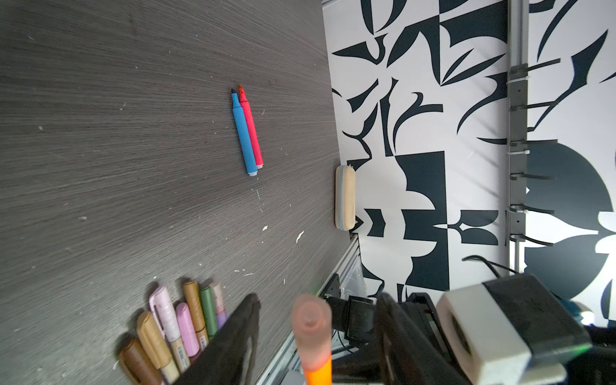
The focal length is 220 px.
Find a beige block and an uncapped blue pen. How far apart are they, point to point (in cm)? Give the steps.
Beige block: pixel (345, 198), depth ≈ 61.4 cm
Uncapped blue pen: pixel (243, 133), depth ≈ 32.5 cm
Gap across the image ≈ 22.4 cm
Depth gap = 61.4 − 32.5 = 28.9 cm
Distance = √(gap across the image² + depth gap²) = √(22.4² + 28.9²) = 36.6 cm
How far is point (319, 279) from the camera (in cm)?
53.8
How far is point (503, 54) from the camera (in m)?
0.511
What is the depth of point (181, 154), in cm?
25.6
